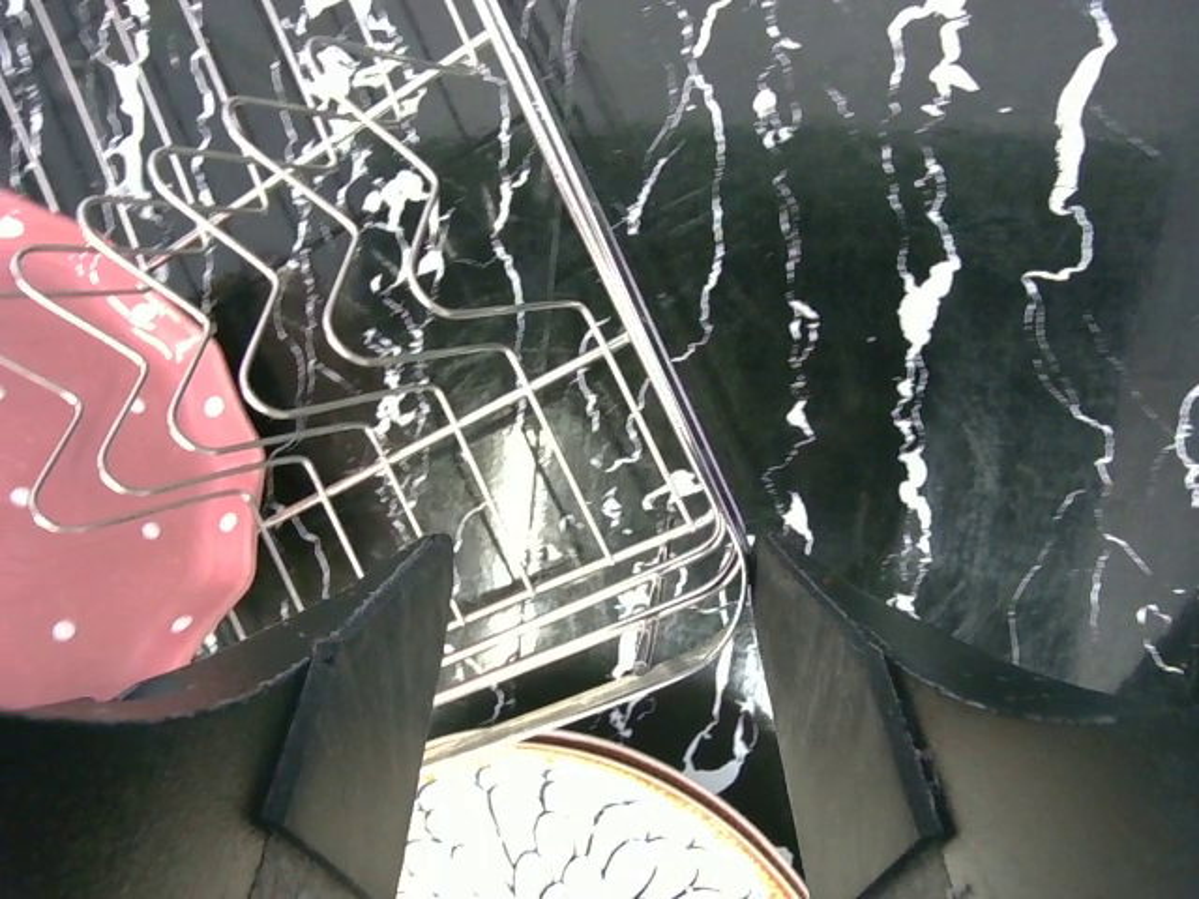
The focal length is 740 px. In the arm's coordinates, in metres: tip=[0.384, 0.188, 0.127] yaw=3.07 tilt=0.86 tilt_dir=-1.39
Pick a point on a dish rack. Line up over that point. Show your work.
Dish rack: at (340, 182)
Going straight down, the gripper lands at: (692, 498)
Gap right in the image ≈ -0.135 m
Gap up in the image ≈ 0.121 m
Image right, in the arm's axes = (cos(yaw), sin(yaw)) = (cos(3.07), sin(3.07)) = (-0.997, 0.072)
Image up, in the arm's axes = (-sin(yaw), cos(yaw)) = (-0.072, -0.997)
Move = gap right × image right + gap up × image up = -0.135 × (-0.997, 0.072) + 0.121 × (-0.072, -0.997) = (0.126, -0.130) m
Target = tip + move = (0.384, 0.188) + (0.126, -0.130) = (0.510, 0.058) m
Distance to move = √(0.126² + (-0.130)²) = 0.181 m
Lined up already (within 0.02 m)? 0.181 ≥ 0.02, so no
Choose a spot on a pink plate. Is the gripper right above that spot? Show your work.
Pink plate: at (109, 607)
Going straight down, the gripper lands at: (692, 498)
Gap right in the image ≈ -0.166 m
Gap up in the image ≈ -0.029 m
Image right, in the arm's axes = (cos(yaw), sin(yaw)) = (cos(3.07), sin(3.07)) = (-0.997, 0.072)
Image up, in the arm's axes = (-sin(yaw), cos(yaw)) = (-0.072, -0.997)
Move = gap right × image right + gap up × image up = -0.166 × (-0.997, 0.072) + (-0.029) × (-0.072, -0.997) = (0.168, 0.017) m
Target = tip + move = (0.384, 0.188) + (0.168, 0.017) = (0.552, 0.205) m
Distance to move = √(0.168² + 0.017²) = 0.169 m
Lined up (within 0.02 m)? 0.169 ≥ 0.02, so no
